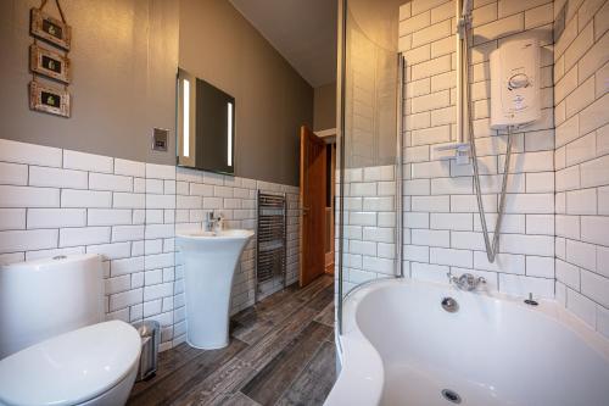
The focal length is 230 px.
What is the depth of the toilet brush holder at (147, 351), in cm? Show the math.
Edge pixels: (146, 319), (149, 378)
Actual size ≈ 32.1 cm
Size in pixels = √((149 − 146)² + (378 − 319)²) = 59 px
Distance from the camera = focal length × actual size ÷ size in pixels = 230 × 32.1 ÷ 59 = 125.1 cm
